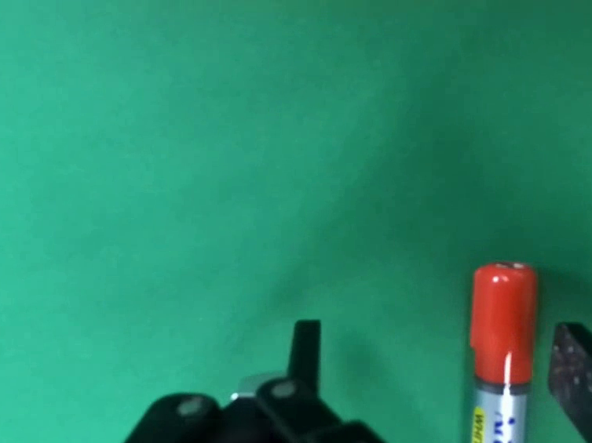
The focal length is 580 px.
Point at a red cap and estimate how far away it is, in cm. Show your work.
Pixel: (505, 295)
Opposite edges: (499, 384), (507, 262)
Span in the image = sqrt((507 - 499)**2 + (384 - 262)**2) = 122 px
Physical span ~ 3.7 cm
Distance from the camera = focal length * physical span / span in the image = 580 * 3.7 / 122 = 17.6 cm
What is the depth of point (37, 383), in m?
0.207
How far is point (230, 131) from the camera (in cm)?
18.2
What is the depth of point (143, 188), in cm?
18.8
